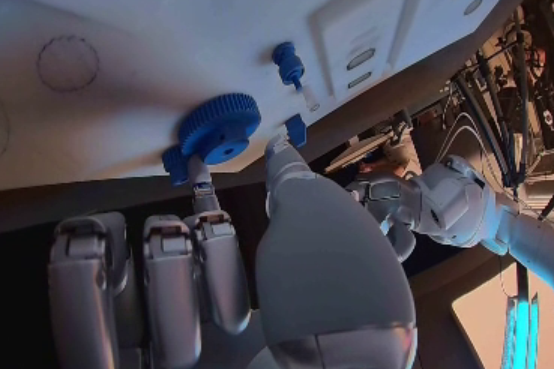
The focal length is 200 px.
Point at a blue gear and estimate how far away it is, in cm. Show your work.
Pixel: (219, 129)
Edge pixels: (180, 149), (257, 111)
Apparent size = √((257 − 180)² + (149 − 111)²) = 86 px
True size ≈ 5.4 cm
Distance = focal length × true size / apparent size = 200 × 5.4 / 86 = 12.6 cm
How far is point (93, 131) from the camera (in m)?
0.082
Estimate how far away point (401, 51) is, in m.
0.125
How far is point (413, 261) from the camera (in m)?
2.297
